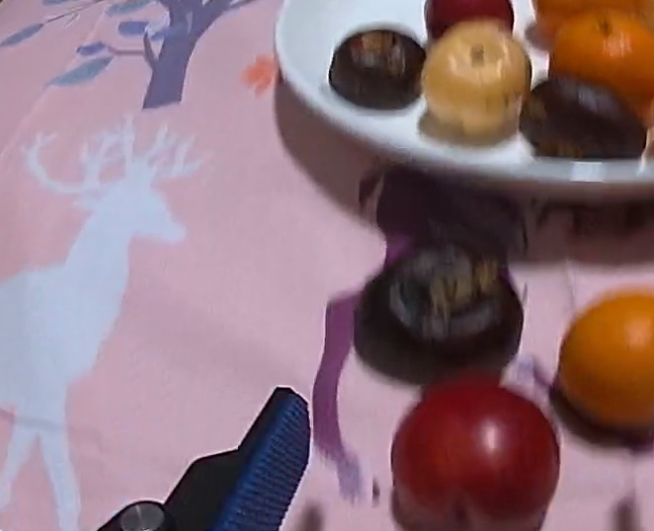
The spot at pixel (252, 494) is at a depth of 3.6 in.
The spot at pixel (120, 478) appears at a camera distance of 6.7 in.
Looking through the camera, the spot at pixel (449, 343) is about 6.3 in away.
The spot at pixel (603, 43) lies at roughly 7.3 in from the camera.
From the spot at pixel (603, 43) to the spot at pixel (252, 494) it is 7.2 in.
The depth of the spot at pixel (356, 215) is 8.6 in.
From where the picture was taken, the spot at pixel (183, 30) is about 13.9 in away.
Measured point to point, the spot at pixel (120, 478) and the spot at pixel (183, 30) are 10.8 in apart.
